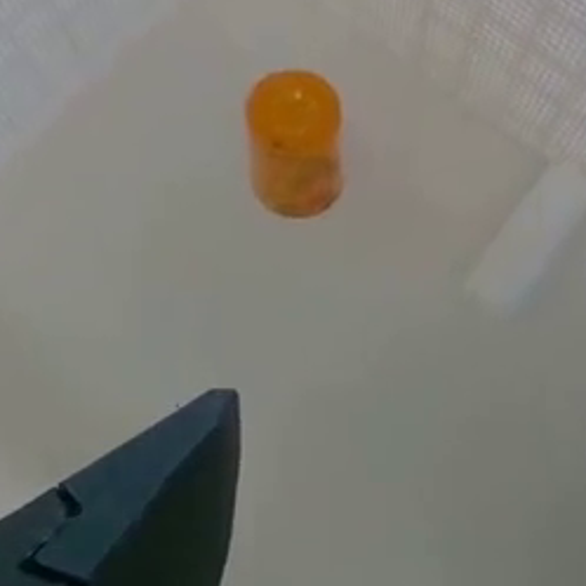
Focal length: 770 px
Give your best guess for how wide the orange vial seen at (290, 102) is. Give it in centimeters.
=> Probably around 3.4 centimeters.
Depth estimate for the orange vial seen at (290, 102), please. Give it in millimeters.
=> 300 millimeters from the camera.
